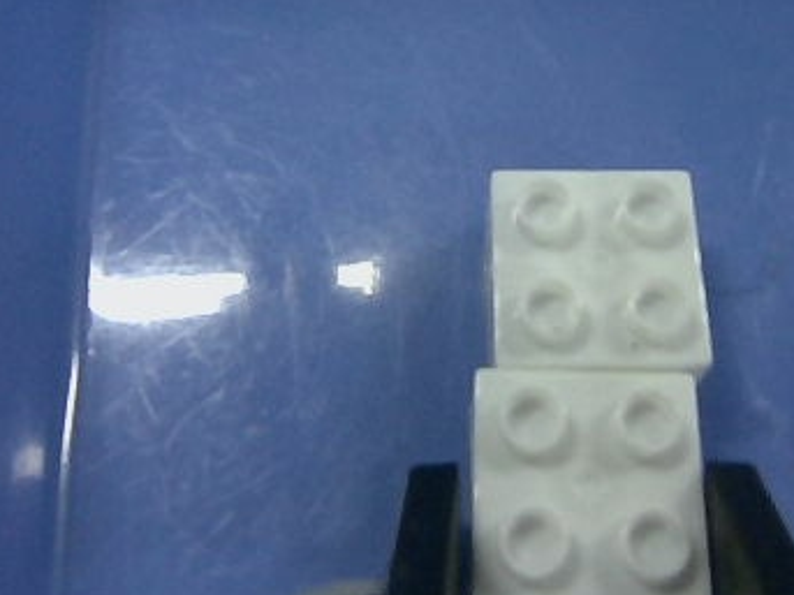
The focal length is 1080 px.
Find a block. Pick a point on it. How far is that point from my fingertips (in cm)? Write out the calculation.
Where the fingertips would meet: pixel (581, 529), depth: about 16.0 cm
Block: pixel (586, 464), depth: about 14.7 cm
Ahead = object depth - fingertip depth = 14.7 - 16.0 = -1.3 cm
Right of the fingertips: about 0.0 cm
Down from the fingertips: about -1.3 cm
Straight-line distance = sqrt(ahead^2 + right^2 + down^2) = sqrt((-1.3)^2 + 0.0^2 + (-1.3)^2) = 1.8 cm
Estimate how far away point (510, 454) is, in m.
0.148
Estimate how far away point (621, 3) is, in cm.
21.2
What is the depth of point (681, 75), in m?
0.204
